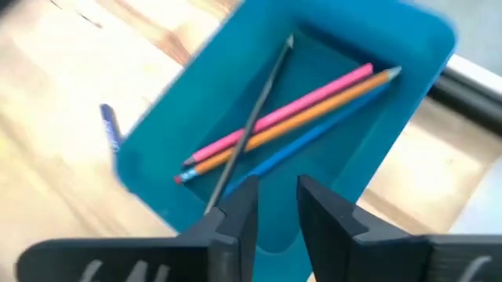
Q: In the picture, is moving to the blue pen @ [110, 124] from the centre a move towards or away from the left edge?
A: Towards.
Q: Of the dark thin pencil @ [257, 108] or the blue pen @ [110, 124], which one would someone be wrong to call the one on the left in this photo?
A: The dark thin pencil.
